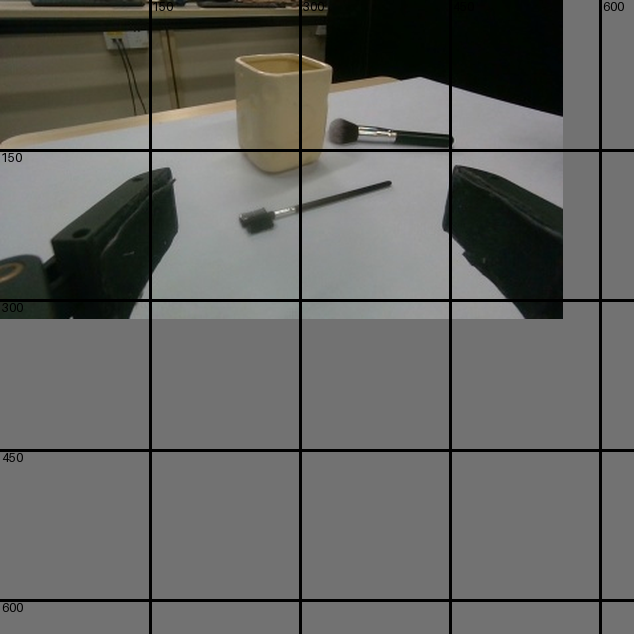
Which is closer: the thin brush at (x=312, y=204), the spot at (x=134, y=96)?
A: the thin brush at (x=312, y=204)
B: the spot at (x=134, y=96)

A

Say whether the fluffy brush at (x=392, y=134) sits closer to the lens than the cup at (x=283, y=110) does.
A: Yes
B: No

B

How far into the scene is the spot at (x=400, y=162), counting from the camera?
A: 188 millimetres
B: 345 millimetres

B

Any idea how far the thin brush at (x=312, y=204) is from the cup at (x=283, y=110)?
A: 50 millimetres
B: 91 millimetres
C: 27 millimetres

B

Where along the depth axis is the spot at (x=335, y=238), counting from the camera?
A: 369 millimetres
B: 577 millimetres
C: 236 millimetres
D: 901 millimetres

C

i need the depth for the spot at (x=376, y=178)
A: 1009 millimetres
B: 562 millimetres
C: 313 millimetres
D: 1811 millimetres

C

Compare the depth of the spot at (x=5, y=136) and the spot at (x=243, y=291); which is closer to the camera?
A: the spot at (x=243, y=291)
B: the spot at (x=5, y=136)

A

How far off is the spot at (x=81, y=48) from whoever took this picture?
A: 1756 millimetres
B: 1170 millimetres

B

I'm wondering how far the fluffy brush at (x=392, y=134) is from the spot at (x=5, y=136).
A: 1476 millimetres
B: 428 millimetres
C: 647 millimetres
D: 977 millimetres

A

